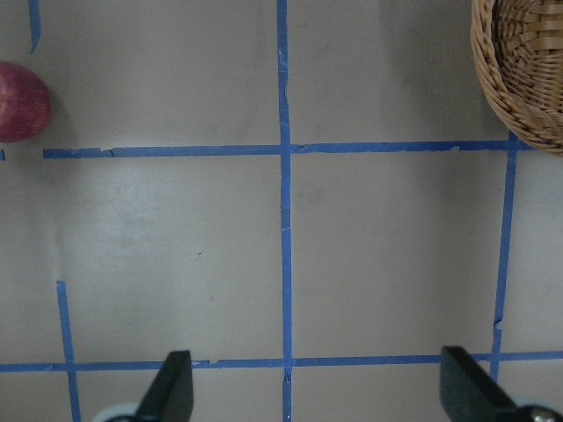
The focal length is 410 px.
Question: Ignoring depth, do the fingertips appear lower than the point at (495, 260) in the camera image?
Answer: yes

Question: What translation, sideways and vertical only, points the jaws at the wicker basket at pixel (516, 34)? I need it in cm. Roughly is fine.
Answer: 21 right / 20 up

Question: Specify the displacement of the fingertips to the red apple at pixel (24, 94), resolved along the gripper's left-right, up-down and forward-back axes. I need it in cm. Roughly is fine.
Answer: 24 left / 14 up / 22 forward

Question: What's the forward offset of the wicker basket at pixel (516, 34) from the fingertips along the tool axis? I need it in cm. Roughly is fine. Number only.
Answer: 26

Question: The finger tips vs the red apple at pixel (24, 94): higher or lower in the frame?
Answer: lower

